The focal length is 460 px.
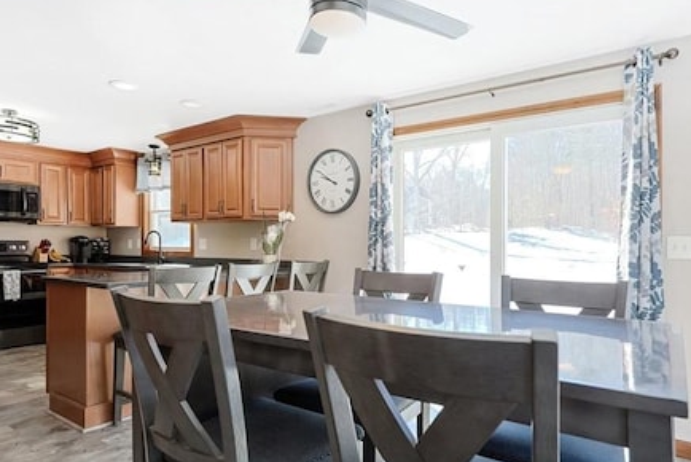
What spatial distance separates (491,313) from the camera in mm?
1635

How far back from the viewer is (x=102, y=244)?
6403mm

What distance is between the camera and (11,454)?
2.59 m

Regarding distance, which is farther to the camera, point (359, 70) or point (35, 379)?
point (35, 379)

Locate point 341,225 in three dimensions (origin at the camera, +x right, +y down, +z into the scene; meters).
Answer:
(-0.02, -0.04, 4.02)

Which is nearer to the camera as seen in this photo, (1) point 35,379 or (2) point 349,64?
(2) point 349,64

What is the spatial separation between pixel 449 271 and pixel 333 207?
119 centimetres

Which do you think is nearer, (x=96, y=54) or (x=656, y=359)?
(x=656, y=359)

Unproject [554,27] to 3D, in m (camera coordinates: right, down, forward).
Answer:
(1.12, -1.08, 2.45)

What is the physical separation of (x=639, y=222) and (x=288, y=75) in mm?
2361

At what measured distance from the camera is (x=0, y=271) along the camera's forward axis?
5015 millimetres

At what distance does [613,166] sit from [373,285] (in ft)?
5.50

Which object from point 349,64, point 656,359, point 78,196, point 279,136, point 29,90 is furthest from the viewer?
point 78,196

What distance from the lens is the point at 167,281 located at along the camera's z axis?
102 inches

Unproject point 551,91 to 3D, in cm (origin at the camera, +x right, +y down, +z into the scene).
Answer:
(133, -89, 294)

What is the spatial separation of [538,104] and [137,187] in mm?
5020

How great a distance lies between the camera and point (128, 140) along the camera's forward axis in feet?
17.8

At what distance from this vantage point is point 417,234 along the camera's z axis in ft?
11.9

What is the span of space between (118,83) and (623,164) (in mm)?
3369

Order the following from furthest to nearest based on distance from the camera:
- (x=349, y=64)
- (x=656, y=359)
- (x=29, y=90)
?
(x=29, y=90) → (x=349, y=64) → (x=656, y=359)

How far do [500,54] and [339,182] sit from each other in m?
1.68

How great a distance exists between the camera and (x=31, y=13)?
2410 millimetres

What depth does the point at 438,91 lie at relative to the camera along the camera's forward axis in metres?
3.50
